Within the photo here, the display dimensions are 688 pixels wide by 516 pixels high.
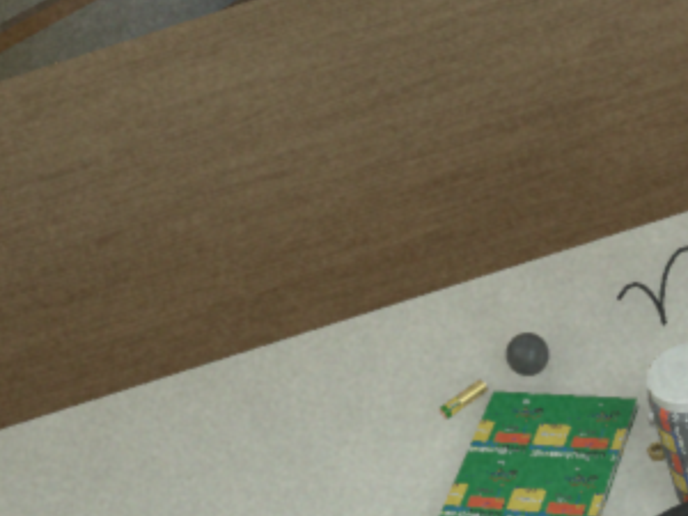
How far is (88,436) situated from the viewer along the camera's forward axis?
1.600m

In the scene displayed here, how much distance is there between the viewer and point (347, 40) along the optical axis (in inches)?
63.31

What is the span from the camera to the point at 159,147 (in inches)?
65.89

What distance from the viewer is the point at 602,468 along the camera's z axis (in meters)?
1.303

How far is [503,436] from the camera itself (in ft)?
4.514
